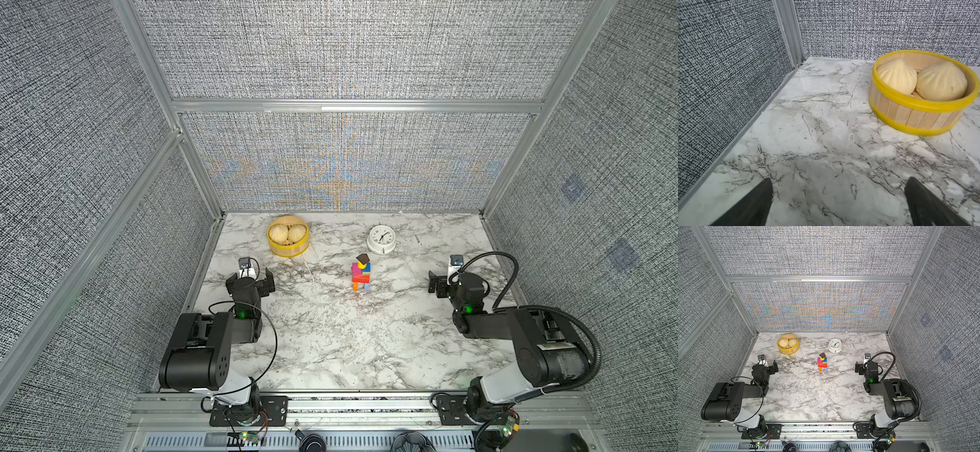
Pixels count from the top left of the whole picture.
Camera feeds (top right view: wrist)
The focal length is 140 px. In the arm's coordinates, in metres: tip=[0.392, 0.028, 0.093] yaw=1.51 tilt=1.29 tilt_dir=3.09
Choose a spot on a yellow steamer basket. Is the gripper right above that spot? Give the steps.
Yellow steamer basket: pixel (911, 113)
Going straight down, the gripper lands at: (840, 217)
Offset right in the picture ≈ 0.108 m
Offset up in the picture ≈ 0.105 m
Picture right, in the arm's axes = (cos(yaw), sin(yaw)) = (cos(1.51), sin(1.51)) = (0.061, 0.998)
Picture up, in the arm's axes = (-sin(yaw), cos(yaw)) = (-0.998, 0.061)
Move = offset right × picture right + offset up × picture up = 0.108 × (0.061, 0.998) + 0.105 × (-0.998, 0.061) = (-0.098, 0.114) m
New position = tip + move = (0.392, 0.028) + (-0.098, 0.114) = (0.294, 0.142) m
Length of the move = √((-0.098)² + 0.114²) = 0.150 m
Lined up (within 0.02 m)? 0.150 ≥ 0.02, so no
